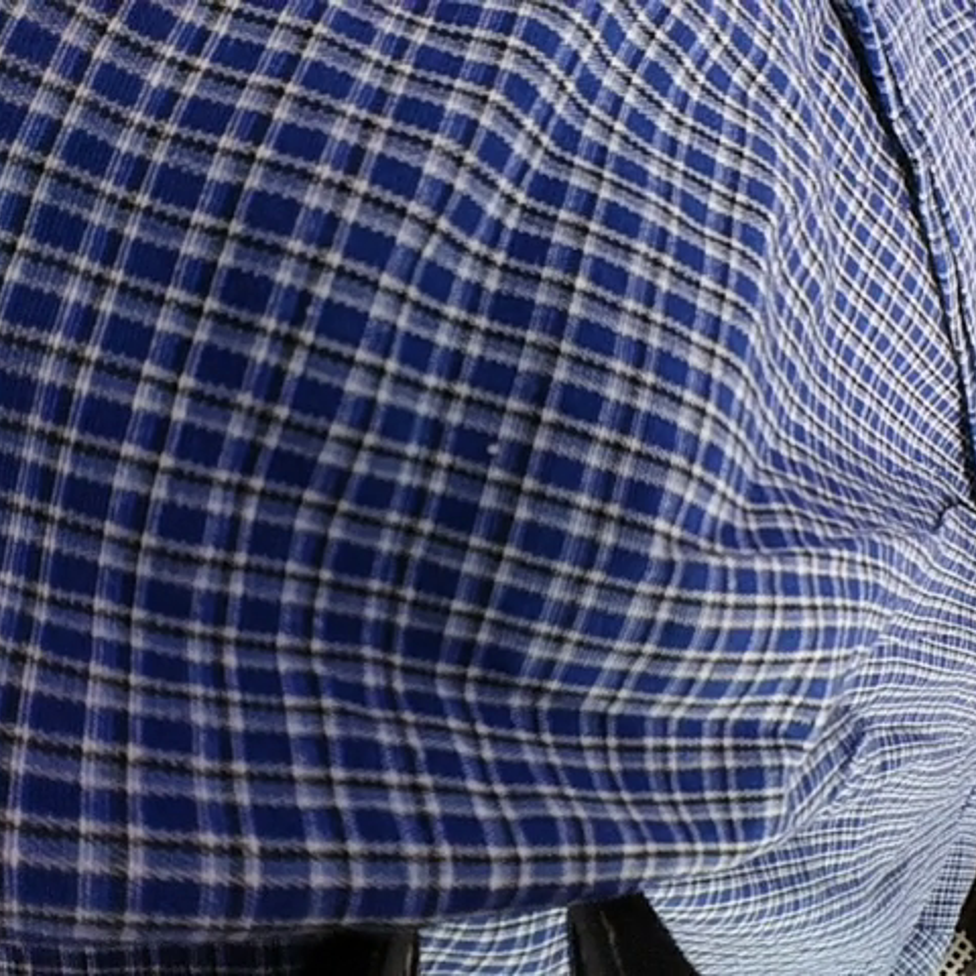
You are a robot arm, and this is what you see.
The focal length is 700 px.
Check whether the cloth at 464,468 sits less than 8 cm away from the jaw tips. Yes
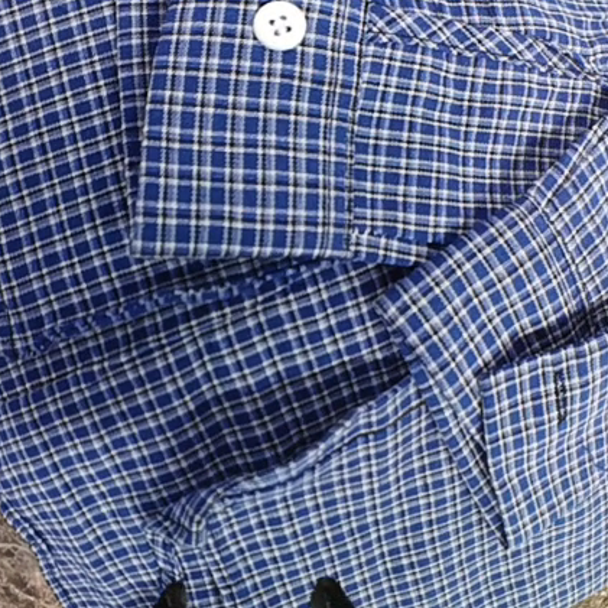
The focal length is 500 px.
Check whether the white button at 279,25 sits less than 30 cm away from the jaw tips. Yes
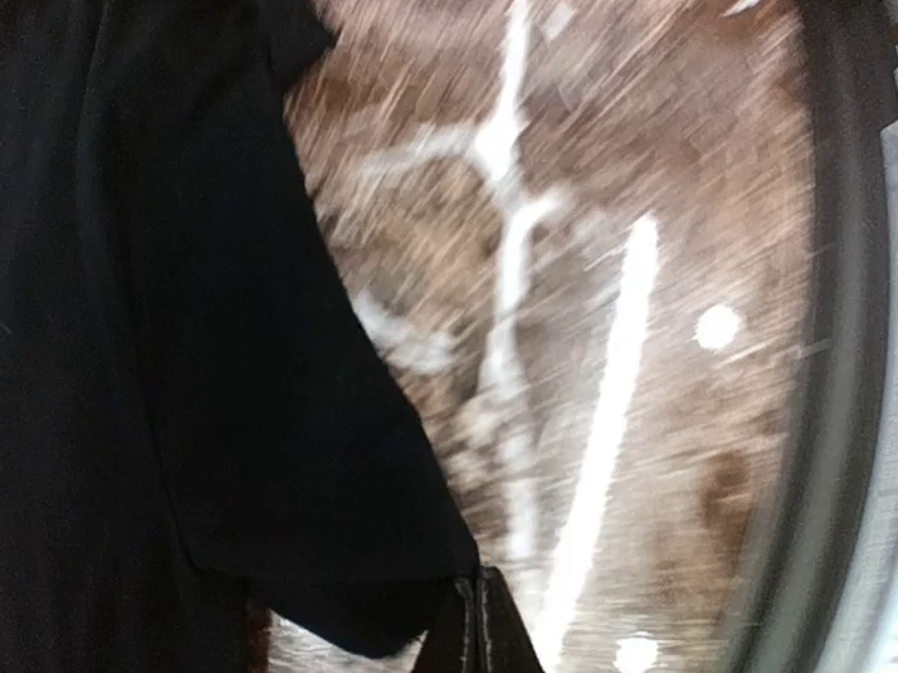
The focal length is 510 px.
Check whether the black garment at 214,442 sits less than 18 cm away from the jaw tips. Yes
